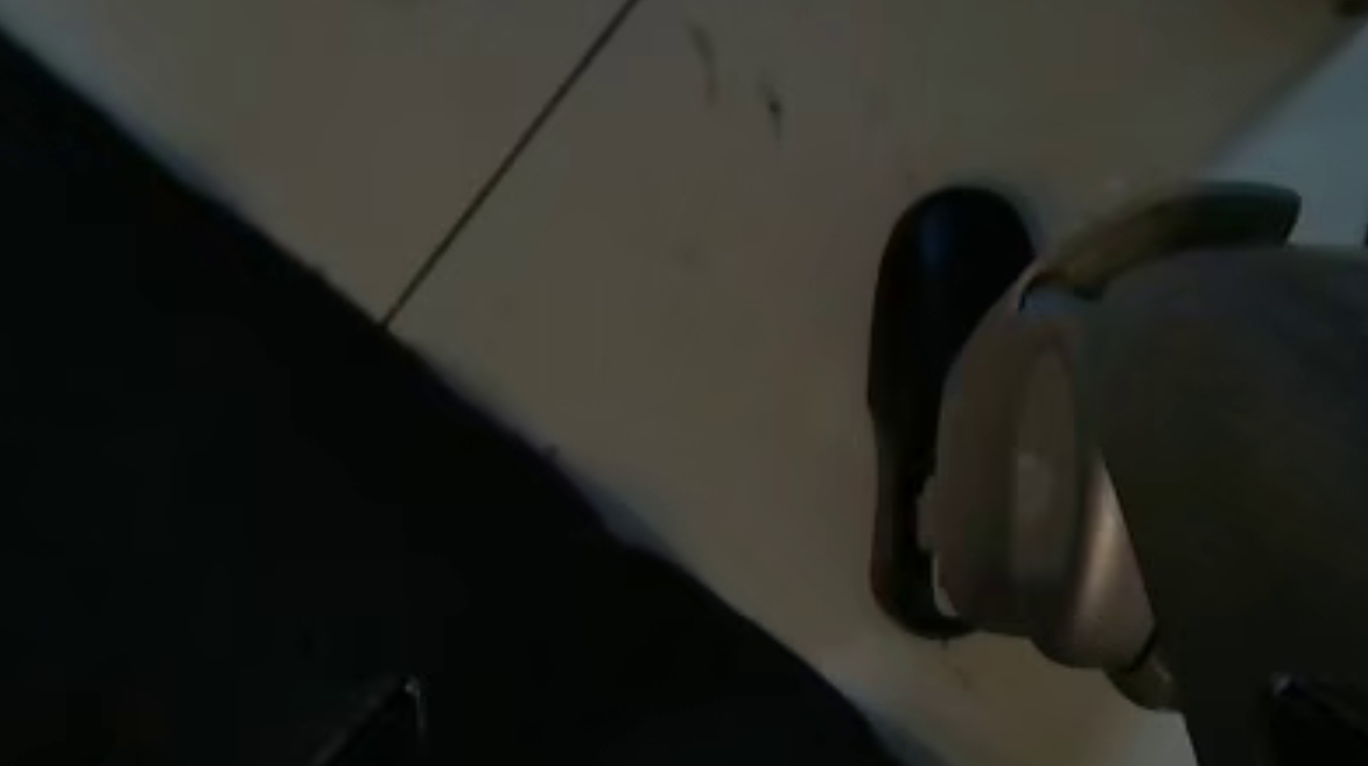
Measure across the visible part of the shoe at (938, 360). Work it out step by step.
True size ≈ 19.6 cm
Edge pixels: (893, 621), (969, 190)
Size in the image = √((969 - 893)² + (621 - 190)²) = 438 px
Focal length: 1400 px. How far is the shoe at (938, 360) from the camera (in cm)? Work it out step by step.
Distance = focal length · true size / size in the image = 1400 · 19.6 / 438 = 62.6 cm
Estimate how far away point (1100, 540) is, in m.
0.323
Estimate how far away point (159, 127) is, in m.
0.610
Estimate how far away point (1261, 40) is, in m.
0.608
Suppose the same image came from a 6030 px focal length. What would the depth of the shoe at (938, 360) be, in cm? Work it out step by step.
Distance = focal length · true size / size in the image = 6030 · 19.6 / 438 = 269.8 cm
